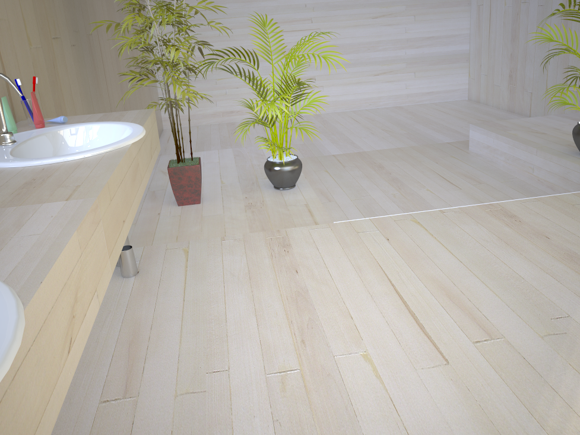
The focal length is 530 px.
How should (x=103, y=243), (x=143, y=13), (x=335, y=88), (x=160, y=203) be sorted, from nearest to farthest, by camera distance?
1. (x=103, y=243)
2. (x=160, y=203)
3. (x=143, y=13)
4. (x=335, y=88)

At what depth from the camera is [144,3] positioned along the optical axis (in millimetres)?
6726

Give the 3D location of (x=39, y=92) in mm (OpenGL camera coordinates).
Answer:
(-1142, 568, -2374)

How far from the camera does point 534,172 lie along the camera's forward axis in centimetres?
410

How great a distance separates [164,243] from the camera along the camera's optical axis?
2.83 m

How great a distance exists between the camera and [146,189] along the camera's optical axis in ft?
12.4

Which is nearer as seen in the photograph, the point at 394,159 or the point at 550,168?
the point at 550,168

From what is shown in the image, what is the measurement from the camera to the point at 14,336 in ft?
1.92

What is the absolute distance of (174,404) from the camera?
1643 mm

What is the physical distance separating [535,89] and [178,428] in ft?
19.8

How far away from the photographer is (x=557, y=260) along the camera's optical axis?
2.31 m

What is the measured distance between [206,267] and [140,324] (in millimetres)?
504

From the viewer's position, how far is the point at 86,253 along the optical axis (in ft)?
3.13

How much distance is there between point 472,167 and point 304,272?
2.76 metres

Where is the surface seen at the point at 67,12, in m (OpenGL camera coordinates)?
(-1.28, 1.18, -2.97)

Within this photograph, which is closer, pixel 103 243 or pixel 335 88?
pixel 103 243

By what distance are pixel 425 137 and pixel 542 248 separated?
3512 mm

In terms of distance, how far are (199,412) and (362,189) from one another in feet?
9.48

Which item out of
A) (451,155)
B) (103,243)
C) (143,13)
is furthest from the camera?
(143,13)

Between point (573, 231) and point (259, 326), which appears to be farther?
point (573, 231)

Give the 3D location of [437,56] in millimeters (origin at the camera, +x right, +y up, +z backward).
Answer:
(2177, 2376, -7586)

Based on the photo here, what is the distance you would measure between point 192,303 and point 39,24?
1.52 metres

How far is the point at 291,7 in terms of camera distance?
7.05 metres
